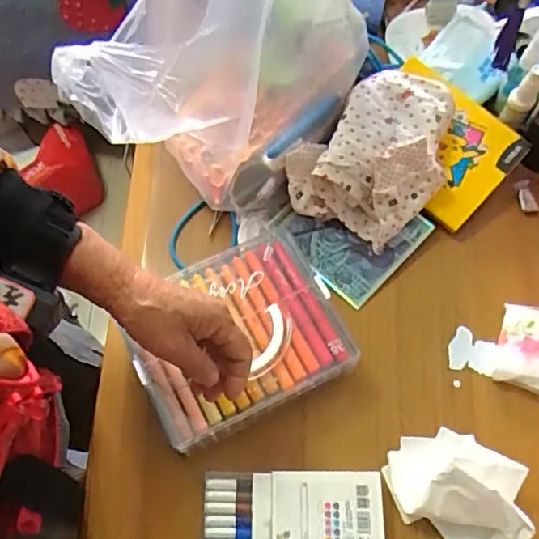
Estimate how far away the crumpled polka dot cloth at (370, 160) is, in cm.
64.5
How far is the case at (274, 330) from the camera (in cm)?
57.7
